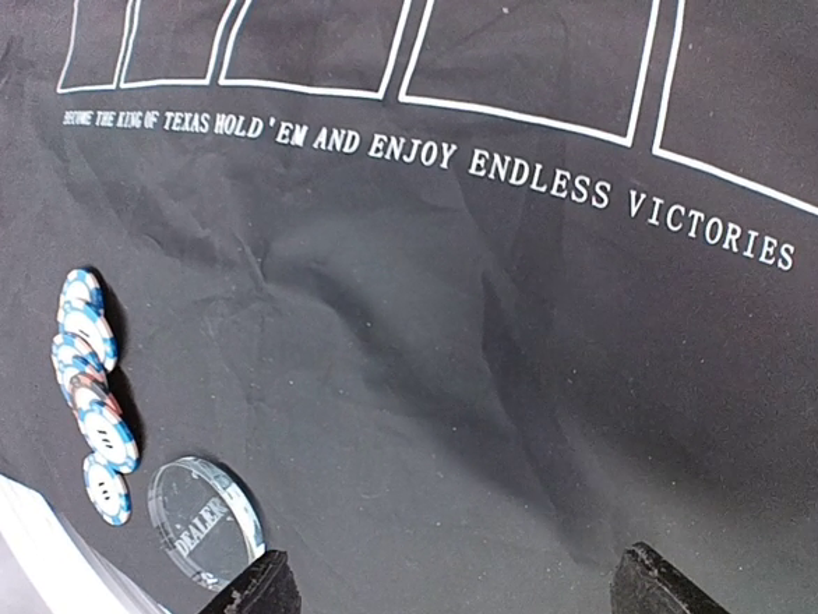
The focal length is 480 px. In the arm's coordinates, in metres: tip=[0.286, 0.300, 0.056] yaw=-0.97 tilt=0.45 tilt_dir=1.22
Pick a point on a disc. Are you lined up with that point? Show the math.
Disc: at (106, 489)
Going straight down, the gripper lands at: (496, 492)
Error right in the picture ~ -0.197 m
Error up in the picture ~ -0.031 m
Picture right, in the arm's axes = (cos(yaw), sin(yaw)) = (cos(-0.97), sin(-0.97)) = (0.565, -0.825)
Picture up, in the arm's axes = (-sin(yaw), cos(yaw)) = (0.825, 0.565)
Move = error right * picture right + error up * picture up = -0.197 * (0.565, -0.825) + (-0.031) * (0.825, 0.565) = (-0.137, 0.145) m
New position = tip + move = (0.286, 0.300) + (-0.137, 0.145) = (0.149, 0.445) m
Distance to move = sqrt((-0.137)**2 + 0.145**2) = 0.199 m
Lined up (within 0.02 m)? 0.199 >= 0.02, so no
